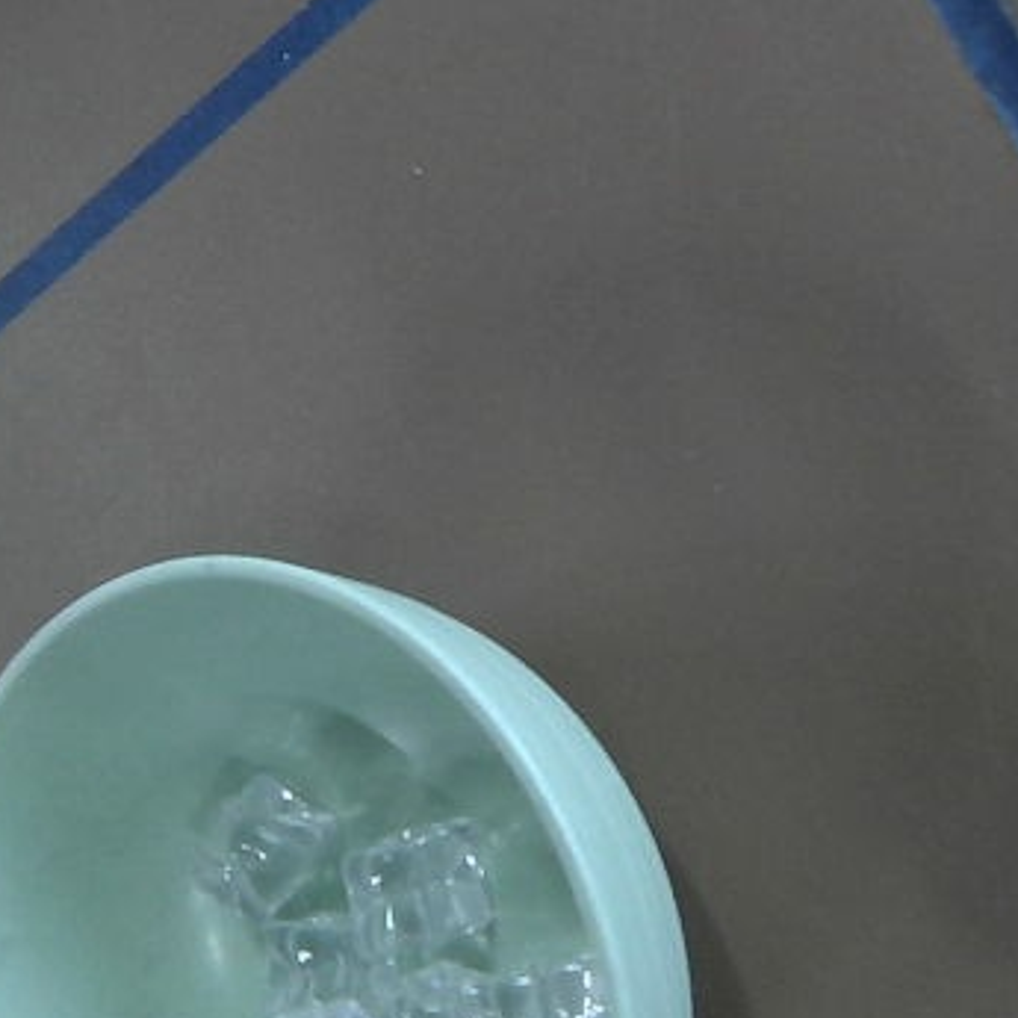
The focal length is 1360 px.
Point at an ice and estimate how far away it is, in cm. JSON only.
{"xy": [414, 883], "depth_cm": 23.7}
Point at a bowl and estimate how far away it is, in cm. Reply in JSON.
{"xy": [87, 987], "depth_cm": 24.3}
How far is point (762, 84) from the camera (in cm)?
22.4
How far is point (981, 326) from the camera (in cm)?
20.6
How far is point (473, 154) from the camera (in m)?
0.250
